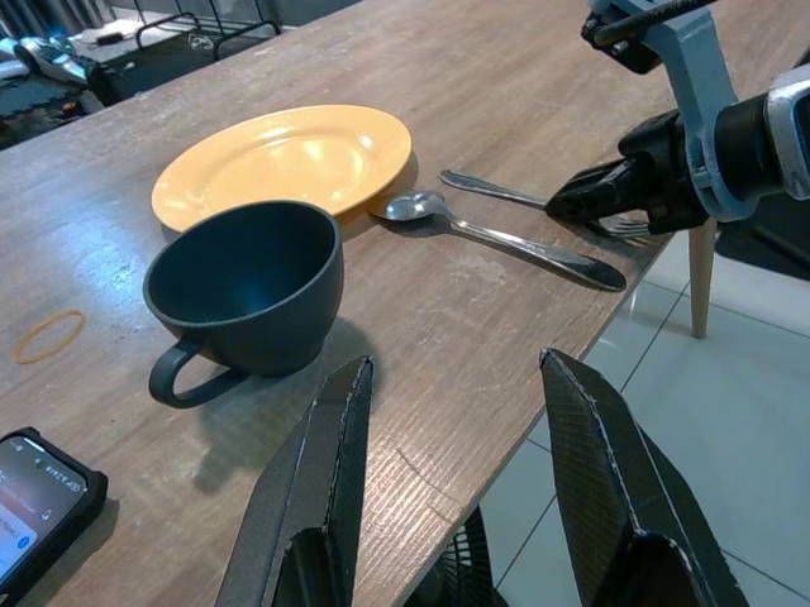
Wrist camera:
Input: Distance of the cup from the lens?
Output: The cup lies at roughly 0.284 m from the camera.
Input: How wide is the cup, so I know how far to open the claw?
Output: The width of the cup is 0.082 m.
